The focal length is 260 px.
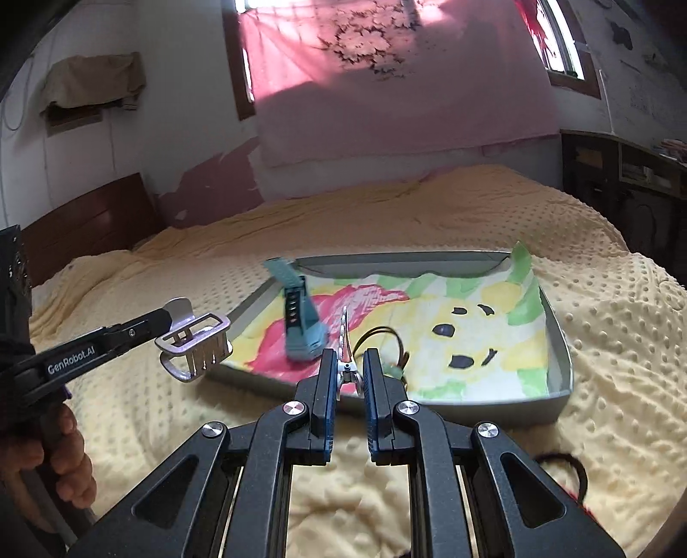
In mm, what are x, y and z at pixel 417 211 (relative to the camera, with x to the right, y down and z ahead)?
(228, -246, 782)

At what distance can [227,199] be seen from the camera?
1282 millimetres

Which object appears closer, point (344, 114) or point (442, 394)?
point (442, 394)

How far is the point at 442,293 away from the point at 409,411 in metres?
0.26

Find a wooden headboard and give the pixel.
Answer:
(86, 232)

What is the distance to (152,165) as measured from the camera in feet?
4.06

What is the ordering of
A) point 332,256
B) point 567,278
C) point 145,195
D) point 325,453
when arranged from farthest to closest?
point 145,195 > point 332,256 > point 567,278 > point 325,453

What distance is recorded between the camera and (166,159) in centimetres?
120.6

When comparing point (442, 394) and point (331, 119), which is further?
point (331, 119)

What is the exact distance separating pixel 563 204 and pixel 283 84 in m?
1.17

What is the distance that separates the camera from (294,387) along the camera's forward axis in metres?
0.19

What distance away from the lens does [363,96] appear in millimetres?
867

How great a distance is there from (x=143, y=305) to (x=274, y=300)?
1.234ft

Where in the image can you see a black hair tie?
(567,468)

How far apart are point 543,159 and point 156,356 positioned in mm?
1373

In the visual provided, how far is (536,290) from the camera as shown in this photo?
226 mm

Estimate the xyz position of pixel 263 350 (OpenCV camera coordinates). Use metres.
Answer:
(-0.093, 0.068, 0.285)

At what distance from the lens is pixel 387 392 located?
8.7cm

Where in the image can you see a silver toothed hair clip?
(346, 344)

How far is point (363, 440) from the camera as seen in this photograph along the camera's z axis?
0.505 ft
